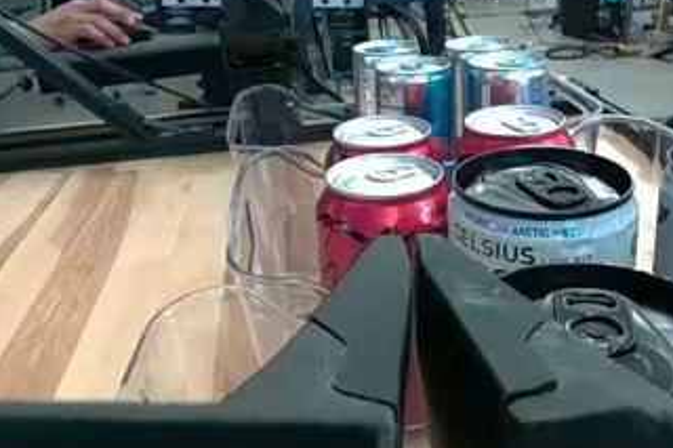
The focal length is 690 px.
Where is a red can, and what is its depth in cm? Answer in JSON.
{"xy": [501, 127], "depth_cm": 36.5}
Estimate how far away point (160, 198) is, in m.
0.641
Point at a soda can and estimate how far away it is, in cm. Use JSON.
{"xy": [364, 72], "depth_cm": 52.1}
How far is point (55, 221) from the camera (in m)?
0.610
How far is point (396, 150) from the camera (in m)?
0.356
